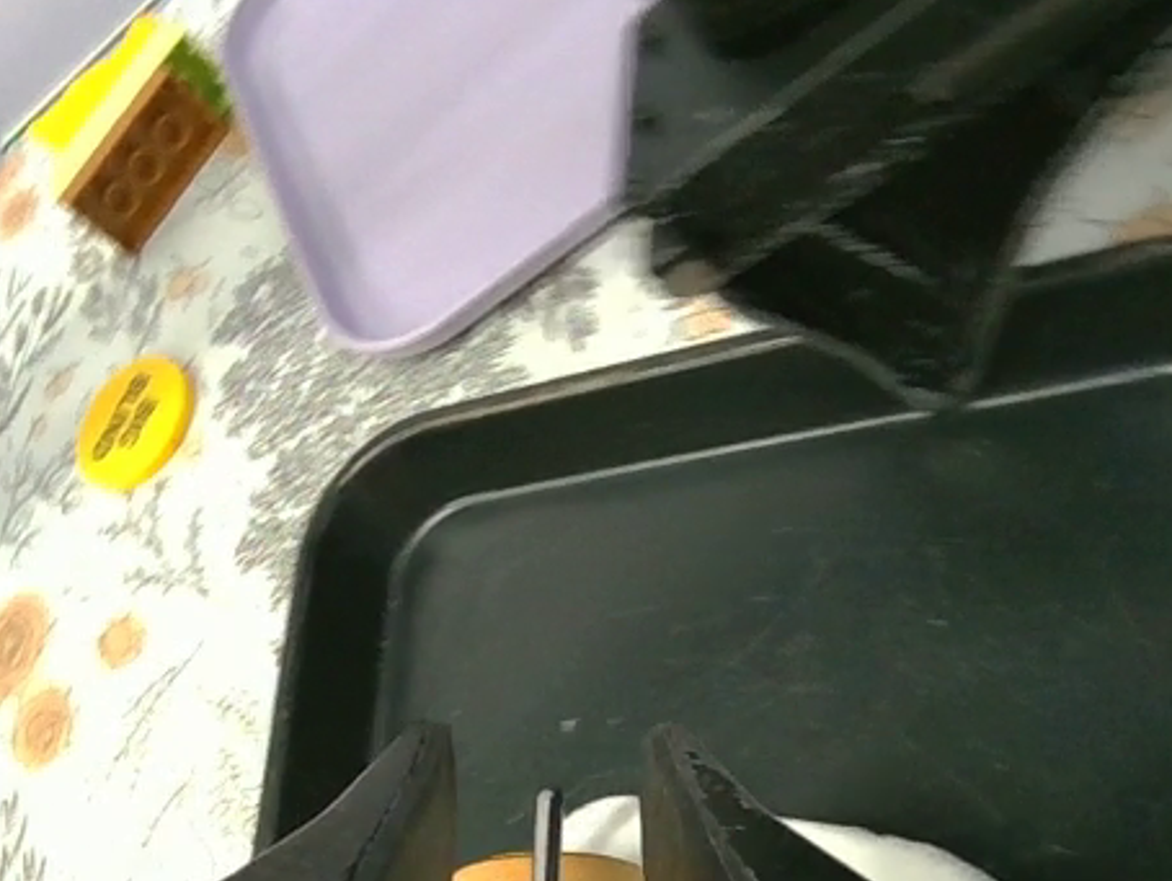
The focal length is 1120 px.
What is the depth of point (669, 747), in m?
0.132
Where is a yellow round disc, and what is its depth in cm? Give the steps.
Position in the image: (138, 422)
Edges: (84, 474), (184, 374)
Size in pixels = √((184 − 84)² + (474 − 374)²) = 141 px
True size ≈ 5.0 cm
Depth = focal length × true size ÷ size in pixels = 1120 × 5.0 ÷ 141 = 39.7 cm
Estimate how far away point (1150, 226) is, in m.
0.242
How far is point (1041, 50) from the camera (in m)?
0.144
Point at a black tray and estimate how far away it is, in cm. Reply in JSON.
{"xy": [1057, 629], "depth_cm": 22.1}
